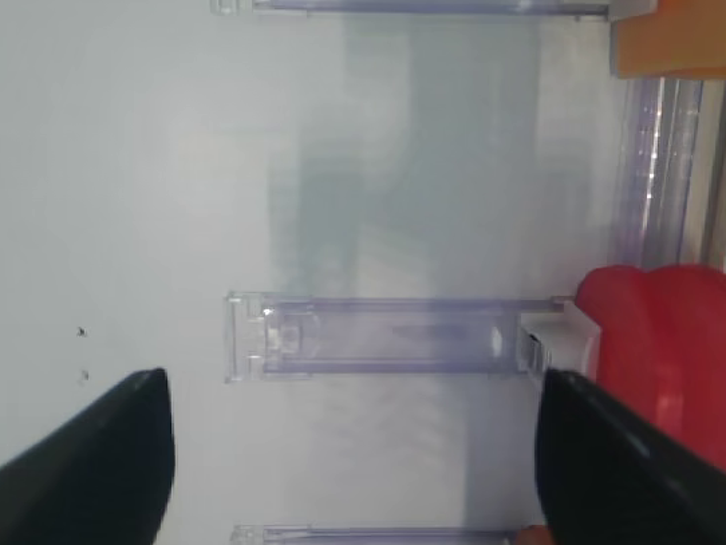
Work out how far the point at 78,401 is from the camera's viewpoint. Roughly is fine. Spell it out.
Twelve inches.
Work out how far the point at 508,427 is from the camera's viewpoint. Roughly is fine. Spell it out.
Twelve inches.
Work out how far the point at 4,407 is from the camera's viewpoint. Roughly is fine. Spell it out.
Twelve inches.
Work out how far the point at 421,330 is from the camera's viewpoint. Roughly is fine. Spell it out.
Twelve inches.
